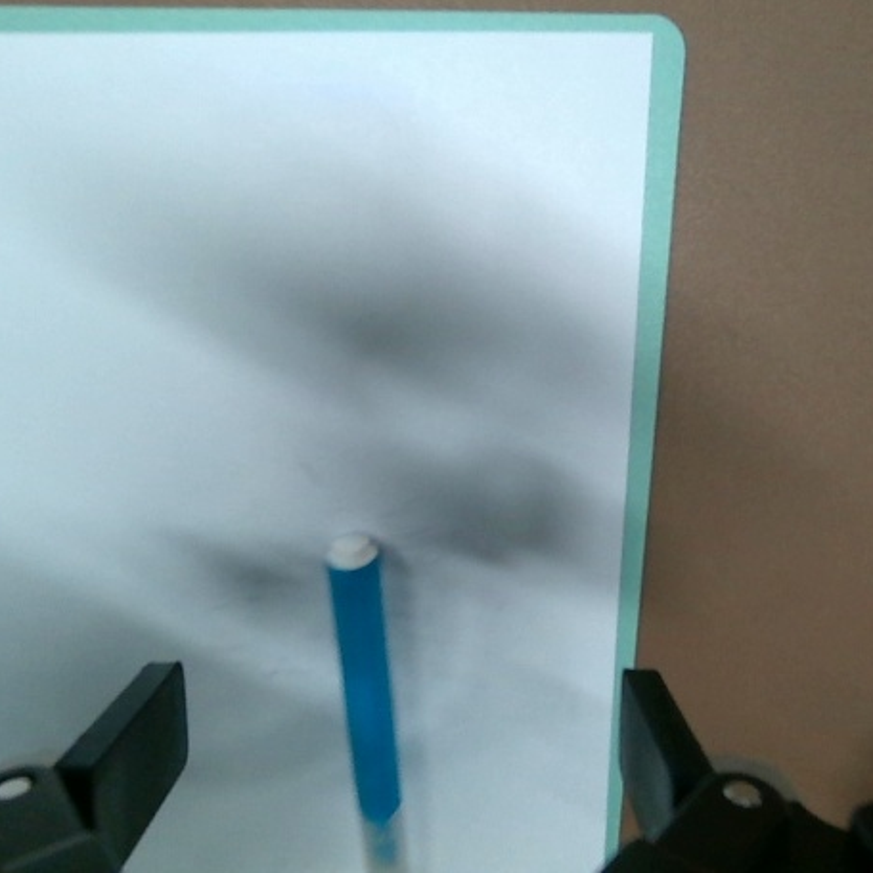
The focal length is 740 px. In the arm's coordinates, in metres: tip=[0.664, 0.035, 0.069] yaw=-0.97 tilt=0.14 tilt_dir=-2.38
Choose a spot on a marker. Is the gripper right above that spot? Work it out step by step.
Marker: at (353, 561)
Spot straight below the gripper: (415, 553)
Offset right in the image ≈ -0.018 m
Offset up in the image ≈ 0.002 m
Image right, in the arm's axes = (cos(yaw), sin(yaw)) = (cos(-0.97), sin(-0.97)) = (0.565, -0.825)
Image up, in the arm's axes = (-sin(yaw), cos(yaw)) = (0.825, 0.565)
Move = offset right × image right + offset up × image up = -0.018 × (0.565, -0.825) + 0.002 × (0.825, 0.565) = (-0.009, 0.016) m
Target = tip + move = (0.664, 0.035) + (-0.009, 0.016) = (0.655, 0.051) m
Length of the move = √((-0.009)² + 0.016²) = 0.018 m
Lined up (within 0.02 m)? 0.018 < 0.02, so yes
